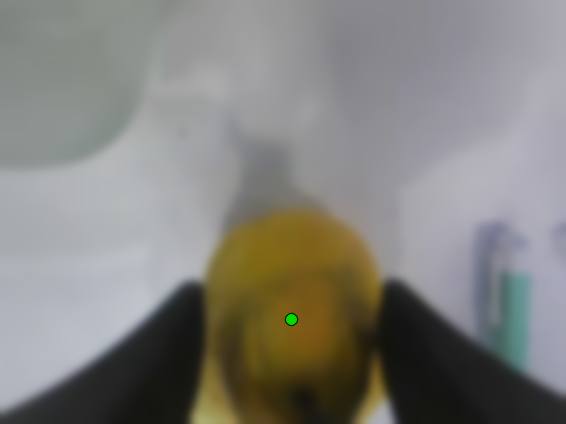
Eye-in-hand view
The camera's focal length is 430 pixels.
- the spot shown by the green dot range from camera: 10.1 cm
